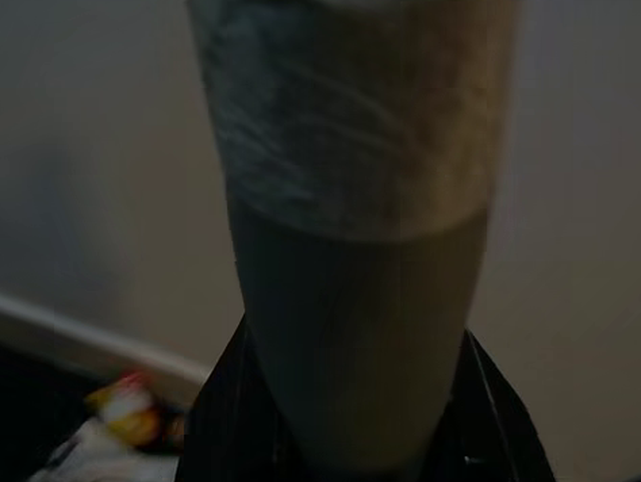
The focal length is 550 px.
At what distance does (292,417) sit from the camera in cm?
6.6

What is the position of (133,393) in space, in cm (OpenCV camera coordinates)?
(-24.8, 20.2, 72.9)

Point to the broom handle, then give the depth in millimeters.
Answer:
(346, 186), 53 millimeters

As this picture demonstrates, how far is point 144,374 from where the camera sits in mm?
707

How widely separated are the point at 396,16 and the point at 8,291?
702 mm

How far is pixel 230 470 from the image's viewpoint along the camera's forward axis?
0.203 ft

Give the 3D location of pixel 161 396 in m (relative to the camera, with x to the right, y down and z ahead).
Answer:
(-0.212, 0.206, 0.733)

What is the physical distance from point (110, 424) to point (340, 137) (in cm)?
74.6

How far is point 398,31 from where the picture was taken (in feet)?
0.149

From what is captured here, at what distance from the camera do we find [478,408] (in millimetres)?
70

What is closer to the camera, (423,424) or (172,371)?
(423,424)

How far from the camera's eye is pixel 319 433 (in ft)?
0.215

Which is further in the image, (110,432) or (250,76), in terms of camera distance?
(110,432)

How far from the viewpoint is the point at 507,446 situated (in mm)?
67

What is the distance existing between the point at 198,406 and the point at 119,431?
2.323ft

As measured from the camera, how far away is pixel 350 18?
44 millimetres

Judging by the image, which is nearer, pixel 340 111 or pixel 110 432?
pixel 340 111
